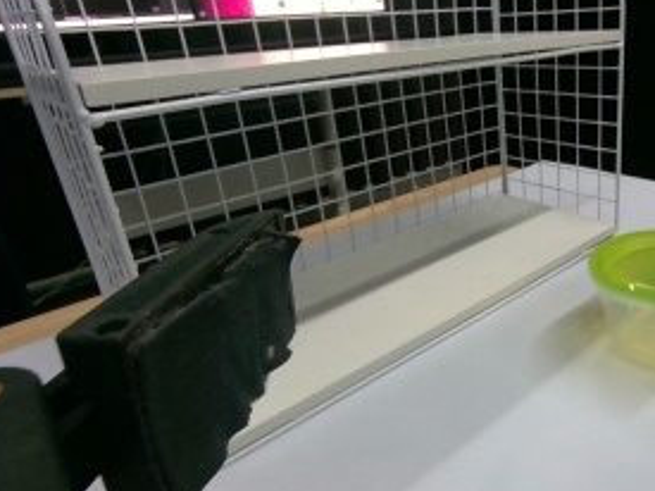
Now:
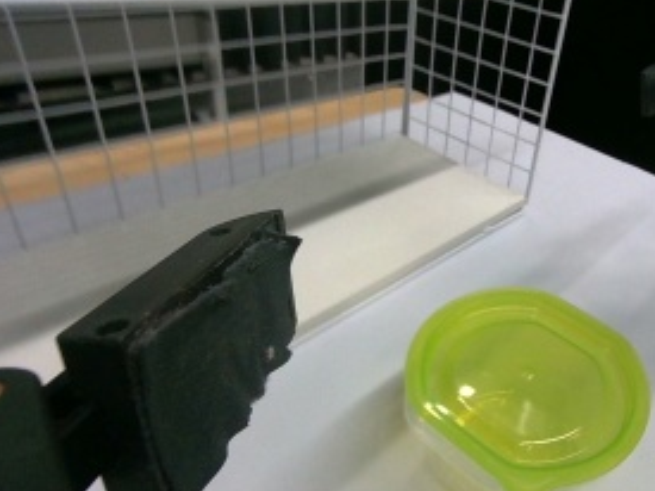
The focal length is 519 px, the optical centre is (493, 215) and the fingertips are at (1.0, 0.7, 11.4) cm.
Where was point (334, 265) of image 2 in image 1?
[457, 287]
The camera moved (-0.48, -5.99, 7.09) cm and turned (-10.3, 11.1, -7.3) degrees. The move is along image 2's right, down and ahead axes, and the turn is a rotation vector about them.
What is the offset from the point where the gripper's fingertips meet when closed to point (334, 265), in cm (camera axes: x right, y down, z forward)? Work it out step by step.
Match in image 1: (457, 287)
Lens distortion: small
With the camera's turn undone = (457, 287) rotated by (10.3, -11.1, 7.3) degrees = (351, 182)
Parallax in y = 182 - 265 = -83 px
Pixels from centre = 182 - 215 = -33 px
Depth = (focal length * move down - pixels from centre * move ahead) / parallax = (519 * (-5.99) - (-33) * 7.09) / (-83) = (-3108.81 - (-233.97)) / (-83) = -2874.84 / (-83) = 34.6 cm
Right of the camera = (x - centre x) * depth / focal length = (334 - 493) * 34.6 / 519 = -10.6 cm
Down from the camera = (y - centre y) * depth / focal length = (265 - 215) * 34.6 / 519 = 3.3 cm
From the fingertips = (right, down, depth) - fingertips = (-10.6, 3.3, 34.6) - (1.0, 0.7, 11.4) = (-11.6, 2.6, 23.2) cm
If I closed now, would that point be between the fingertips? no
